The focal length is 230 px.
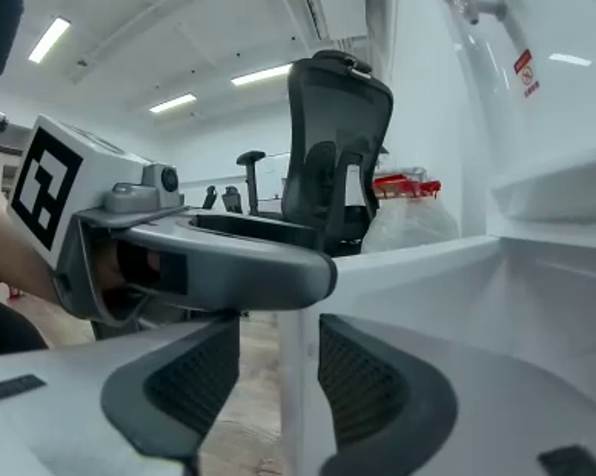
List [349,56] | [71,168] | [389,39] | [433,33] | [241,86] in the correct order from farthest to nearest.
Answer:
[241,86]
[389,39]
[433,33]
[349,56]
[71,168]

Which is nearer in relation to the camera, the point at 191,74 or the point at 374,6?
the point at 374,6

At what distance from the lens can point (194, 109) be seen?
4642mm

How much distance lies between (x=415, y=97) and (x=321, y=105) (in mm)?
1260

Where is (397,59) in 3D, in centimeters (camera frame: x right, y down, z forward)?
(102.0, -172.3, 179.1)

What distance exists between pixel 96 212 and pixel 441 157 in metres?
1.48

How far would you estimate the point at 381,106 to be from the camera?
84.3cm

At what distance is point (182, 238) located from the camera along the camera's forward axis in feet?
0.32

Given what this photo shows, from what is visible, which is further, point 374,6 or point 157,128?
point 157,128

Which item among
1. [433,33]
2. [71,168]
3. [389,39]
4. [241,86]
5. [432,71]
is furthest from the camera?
[241,86]

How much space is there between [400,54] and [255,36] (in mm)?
2466

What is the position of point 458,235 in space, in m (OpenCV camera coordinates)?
(0.411, 0.006, 0.539)

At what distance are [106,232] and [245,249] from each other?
72mm

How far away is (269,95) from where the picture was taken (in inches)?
171.75

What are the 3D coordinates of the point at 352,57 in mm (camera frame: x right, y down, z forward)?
(222, -681, 717)

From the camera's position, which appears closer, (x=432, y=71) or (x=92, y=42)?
(x=432, y=71)

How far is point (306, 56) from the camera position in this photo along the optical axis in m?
3.23

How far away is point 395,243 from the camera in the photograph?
507mm

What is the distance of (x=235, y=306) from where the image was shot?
10.2 centimetres

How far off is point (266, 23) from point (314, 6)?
3.471 feet

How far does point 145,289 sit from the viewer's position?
0.10m

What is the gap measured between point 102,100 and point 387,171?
19.795 feet

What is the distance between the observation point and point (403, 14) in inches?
46.90
